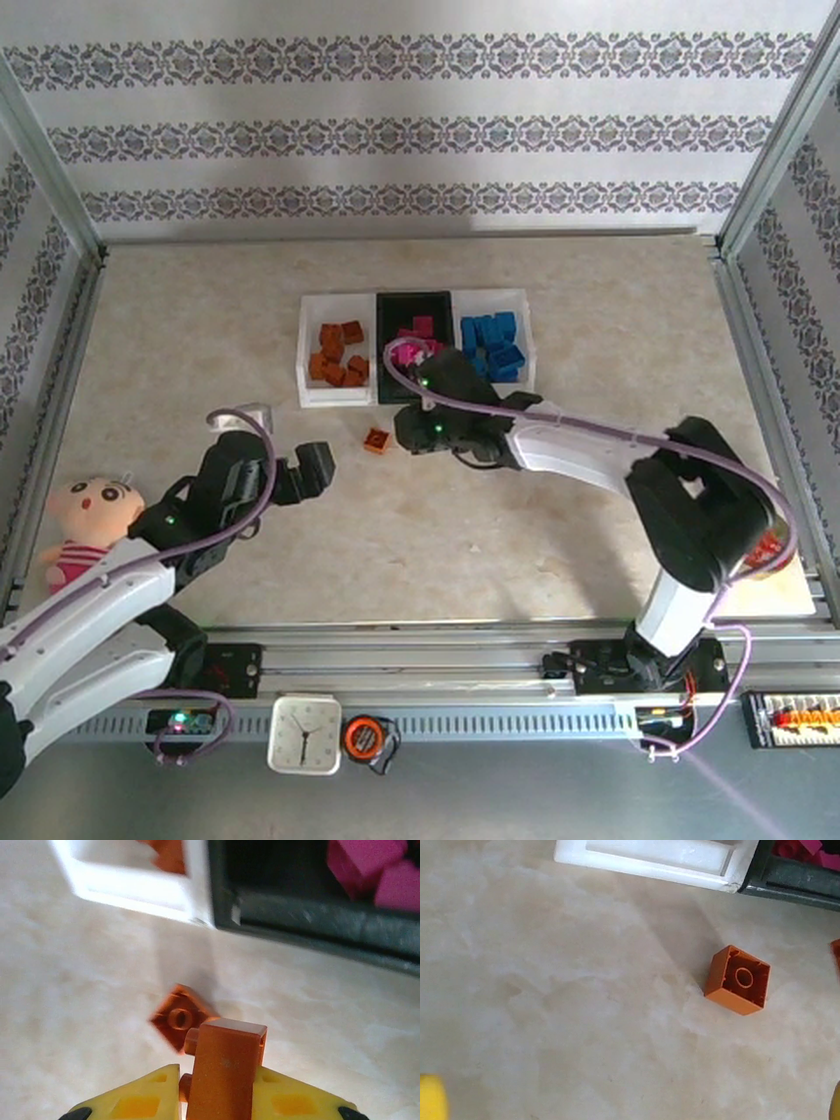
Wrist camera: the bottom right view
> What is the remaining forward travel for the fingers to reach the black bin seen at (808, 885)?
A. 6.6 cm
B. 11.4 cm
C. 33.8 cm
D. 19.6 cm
D
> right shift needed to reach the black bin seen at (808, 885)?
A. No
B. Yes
B
